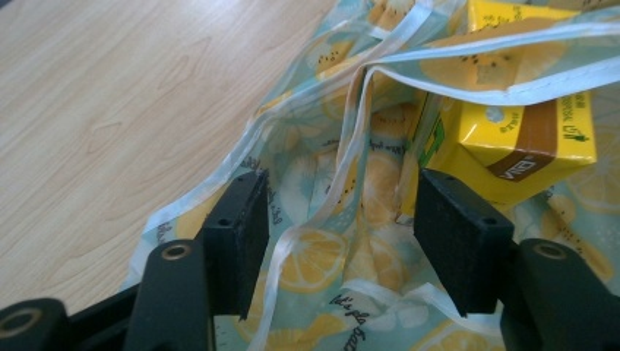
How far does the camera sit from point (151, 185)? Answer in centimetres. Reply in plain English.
The image puts point (151, 185) at a depth of 21.6 cm.

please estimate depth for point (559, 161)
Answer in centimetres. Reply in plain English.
The range from the camera to point (559, 161) is 9.7 cm.

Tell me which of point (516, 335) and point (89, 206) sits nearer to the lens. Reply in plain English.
Of point (516, 335) and point (89, 206), the lower depth value goes to point (516, 335).

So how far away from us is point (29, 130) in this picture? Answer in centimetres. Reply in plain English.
The camera sees point (29, 130) at a depth of 23.8 cm.

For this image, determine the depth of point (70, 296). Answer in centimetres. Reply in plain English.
The depth at point (70, 296) is 19.2 cm.

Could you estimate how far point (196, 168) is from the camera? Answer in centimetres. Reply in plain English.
From the lens, point (196, 168) is about 21.9 cm away.

